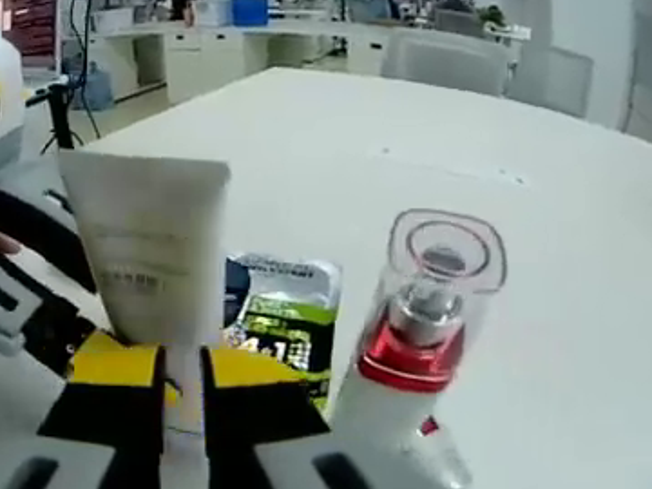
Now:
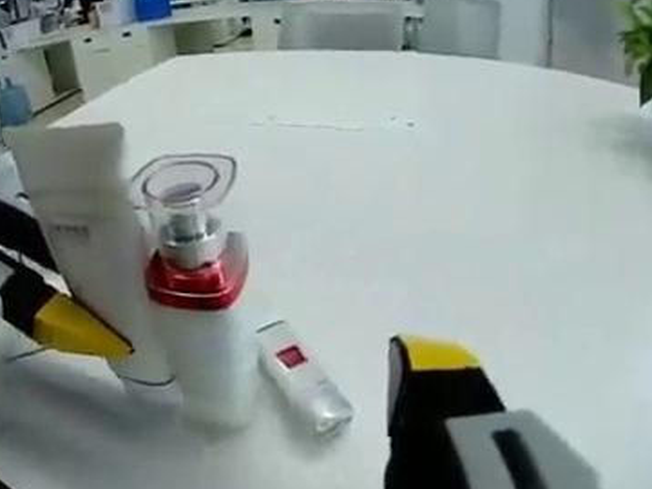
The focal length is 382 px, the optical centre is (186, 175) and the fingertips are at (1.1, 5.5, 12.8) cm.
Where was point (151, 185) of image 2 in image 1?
[415, 240]
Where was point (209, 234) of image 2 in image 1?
[452, 316]
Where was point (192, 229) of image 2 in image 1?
[440, 306]
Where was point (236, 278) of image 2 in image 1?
[453, 359]
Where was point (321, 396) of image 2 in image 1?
[449, 467]
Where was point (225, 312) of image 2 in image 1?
[432, 395]
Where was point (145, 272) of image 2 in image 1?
[362, 340]
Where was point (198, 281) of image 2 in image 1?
[421, 363]
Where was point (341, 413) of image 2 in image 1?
[463, 486]
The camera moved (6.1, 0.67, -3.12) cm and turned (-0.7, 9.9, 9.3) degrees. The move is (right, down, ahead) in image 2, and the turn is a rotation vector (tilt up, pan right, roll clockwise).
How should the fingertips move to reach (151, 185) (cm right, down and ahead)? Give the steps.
Same point in image 1: (415, 240)
Lens distortion: too large to triangulate
Depth by eye ≈ 13.7 cm
Right of the camera = (x - centre x) · depth / focal length = (151 - 186) · 13.7 / 382 = -1.3 cm
Down from the camera = (y - centre y) · depth / focal length = (185 - 175) · 13.7 / 382 = 0.4 cm
Offset = (right, down, depth) - fingertips = (-1.3, 0.4, 13.7) - (1.1, 5.5, 12.8) = (-2.4, -5.1, 0.9) cm
Would closing now pinch that exact spot? no
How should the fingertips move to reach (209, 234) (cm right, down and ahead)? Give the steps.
Same point in image 1: (452, 316)
Lens distortion: too large to triangulate
Depth by eye ≈ 13.6 cm
Right of the camera = (x - centre x) · depth / focal length = (209 - 186) · 13.6 / 382 = 0.8 cm
Down from the camera = (y - centre y) · depth / focal length = (234 - 175) · 13.6 / 382 = 2.1 cm
Offset = (right, down, depth) - fingertips = (0.8, 2.1, 13.6) - (1.1, 5.5, 12.8) = (-0.3, -3.4, 0.8) cm
Would closing now pinch that exact spot? no
